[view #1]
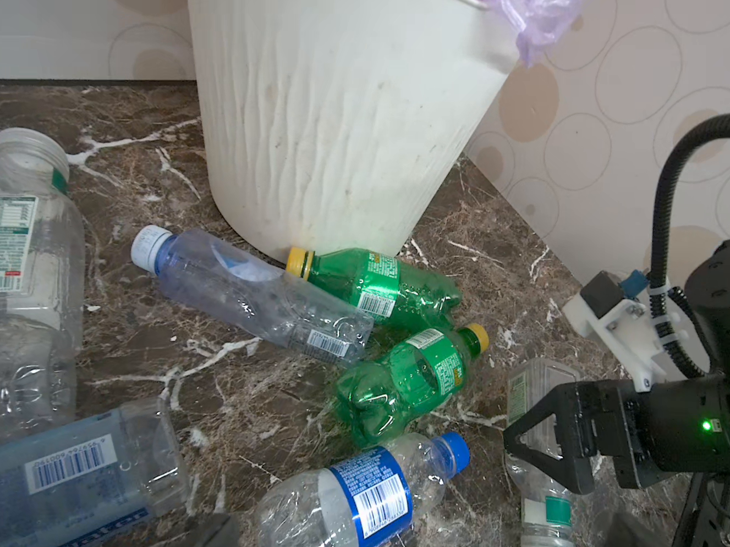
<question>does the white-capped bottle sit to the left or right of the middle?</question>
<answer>left</answer>
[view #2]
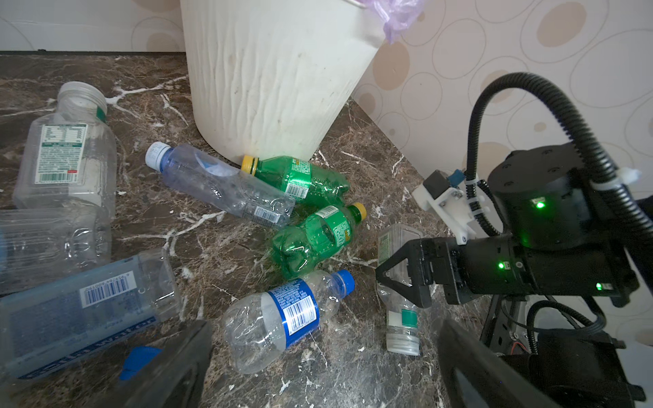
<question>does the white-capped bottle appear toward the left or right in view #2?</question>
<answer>left</answer>
